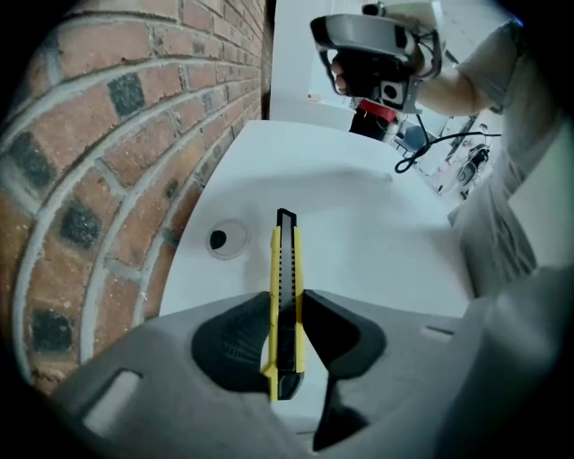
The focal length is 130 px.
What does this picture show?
A gripper's dark fingers hold a yellow and black utility knife over a white table beside a brick wall, while a person at the right holds up another device.
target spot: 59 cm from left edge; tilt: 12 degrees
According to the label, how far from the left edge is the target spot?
The target spot is 59 cm from the left edge.
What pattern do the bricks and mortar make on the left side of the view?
They form rows of reddish-brown bricks, some with dark patches, separated by pale mortar lines.
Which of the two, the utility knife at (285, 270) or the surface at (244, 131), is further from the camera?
the surface at (244, 131)
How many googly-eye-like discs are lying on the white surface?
There is one.
